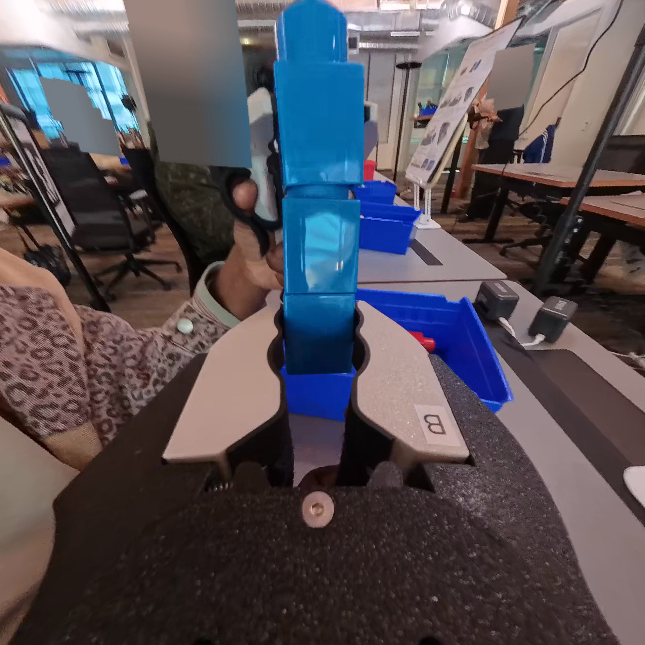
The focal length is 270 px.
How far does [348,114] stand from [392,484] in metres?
0.12

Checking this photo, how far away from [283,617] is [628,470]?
18.35 inches

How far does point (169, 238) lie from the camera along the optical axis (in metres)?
3.29

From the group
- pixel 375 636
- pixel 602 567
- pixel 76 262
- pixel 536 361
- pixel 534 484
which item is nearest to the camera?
pixel 375 636

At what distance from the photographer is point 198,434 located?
6.7 centimetres

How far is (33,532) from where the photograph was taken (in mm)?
217

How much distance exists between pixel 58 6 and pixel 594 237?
7.82m

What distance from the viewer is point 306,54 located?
0.09 m

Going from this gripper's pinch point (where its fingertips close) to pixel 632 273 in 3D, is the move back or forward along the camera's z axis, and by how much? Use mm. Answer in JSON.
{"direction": "forward", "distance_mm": 1871}

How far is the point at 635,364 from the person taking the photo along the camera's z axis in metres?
1.38

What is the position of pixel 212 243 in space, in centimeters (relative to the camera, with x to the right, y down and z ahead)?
(-40.4, -29.0, 99.6)

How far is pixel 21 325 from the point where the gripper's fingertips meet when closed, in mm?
281

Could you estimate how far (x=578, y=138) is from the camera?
433.1 cm

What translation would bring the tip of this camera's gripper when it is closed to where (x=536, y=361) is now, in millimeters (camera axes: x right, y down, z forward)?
(367, 76, 317)

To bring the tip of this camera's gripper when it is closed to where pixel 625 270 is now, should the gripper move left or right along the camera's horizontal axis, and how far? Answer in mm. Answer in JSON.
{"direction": "right", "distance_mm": 2259}

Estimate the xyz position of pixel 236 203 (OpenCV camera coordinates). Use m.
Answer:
(-0.050, -0.069, 0.157)

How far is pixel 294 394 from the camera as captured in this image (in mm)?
341

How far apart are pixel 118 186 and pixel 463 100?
11.111 ft

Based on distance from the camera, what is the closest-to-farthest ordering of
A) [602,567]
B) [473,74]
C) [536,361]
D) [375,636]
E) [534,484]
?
[375,636] → [534,484] → [602,567] → [536,361] → [473,74]

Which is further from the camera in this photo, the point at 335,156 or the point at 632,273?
the point at 632,273

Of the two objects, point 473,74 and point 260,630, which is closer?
point 260,630

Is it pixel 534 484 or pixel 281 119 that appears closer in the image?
pixel 534 484

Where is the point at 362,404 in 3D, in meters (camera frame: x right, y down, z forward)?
(0.011, 0.023, 0.075)

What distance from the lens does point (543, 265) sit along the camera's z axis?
2.140ft

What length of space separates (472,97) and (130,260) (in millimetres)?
2462

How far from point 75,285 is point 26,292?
2.72 metres

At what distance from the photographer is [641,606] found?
22.5 cm
